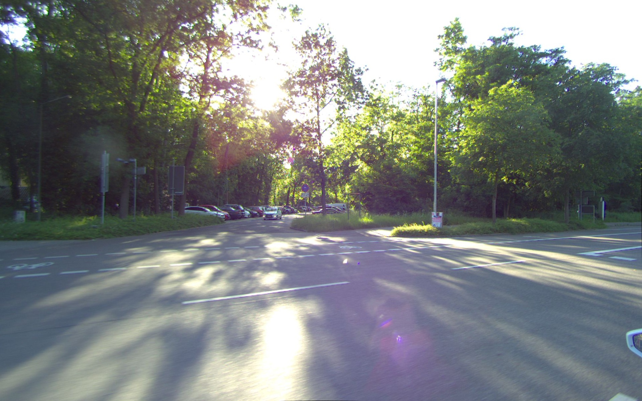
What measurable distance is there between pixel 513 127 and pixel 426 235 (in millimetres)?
8657

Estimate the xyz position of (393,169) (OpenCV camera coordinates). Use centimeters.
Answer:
(731, -339, 3438)

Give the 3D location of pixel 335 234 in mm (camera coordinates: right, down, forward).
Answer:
(619, 1576, 17070)

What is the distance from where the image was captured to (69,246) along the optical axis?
10936mm

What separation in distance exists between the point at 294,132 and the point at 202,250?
26.4 meters

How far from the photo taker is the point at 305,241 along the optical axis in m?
13.0

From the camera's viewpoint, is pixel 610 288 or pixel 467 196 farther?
pixel 467 196

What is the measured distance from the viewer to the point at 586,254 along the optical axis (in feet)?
32.4

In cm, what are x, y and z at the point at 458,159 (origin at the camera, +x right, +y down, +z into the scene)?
(866, -267, 2111)

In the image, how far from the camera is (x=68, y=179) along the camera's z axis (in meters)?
24.6

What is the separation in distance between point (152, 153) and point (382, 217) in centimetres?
1970

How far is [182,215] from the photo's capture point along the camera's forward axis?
2599cm

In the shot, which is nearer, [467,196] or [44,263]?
[44,263]

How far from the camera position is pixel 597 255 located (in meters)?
9.69

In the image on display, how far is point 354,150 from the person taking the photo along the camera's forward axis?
4080 cm

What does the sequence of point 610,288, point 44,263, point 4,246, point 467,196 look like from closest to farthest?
1. point 610,288
2. point 44,263
3. point 4,246
4. point 467,196

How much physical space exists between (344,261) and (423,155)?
36203 mm

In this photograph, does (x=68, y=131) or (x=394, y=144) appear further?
(x=394, y=144)

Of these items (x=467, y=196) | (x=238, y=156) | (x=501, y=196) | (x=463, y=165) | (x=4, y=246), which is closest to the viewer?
(x=4, y=246)

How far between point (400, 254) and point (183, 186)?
874 inches

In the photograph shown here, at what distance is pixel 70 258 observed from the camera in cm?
836

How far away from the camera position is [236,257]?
29.0 feet

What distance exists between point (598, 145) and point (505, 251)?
18.1m
